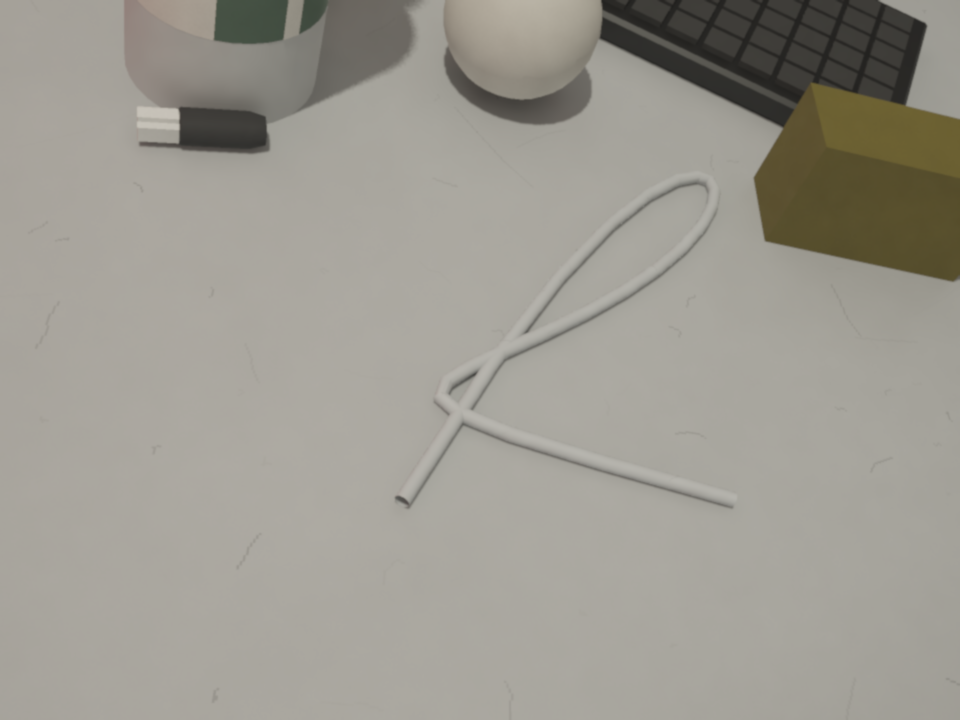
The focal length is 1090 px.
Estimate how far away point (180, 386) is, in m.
0.347
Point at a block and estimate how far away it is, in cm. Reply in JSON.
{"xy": [865, 183], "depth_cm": 43.5}
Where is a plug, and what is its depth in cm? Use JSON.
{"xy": [202, 127], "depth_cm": 40.4}
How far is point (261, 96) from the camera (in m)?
0.416
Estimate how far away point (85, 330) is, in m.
0.351
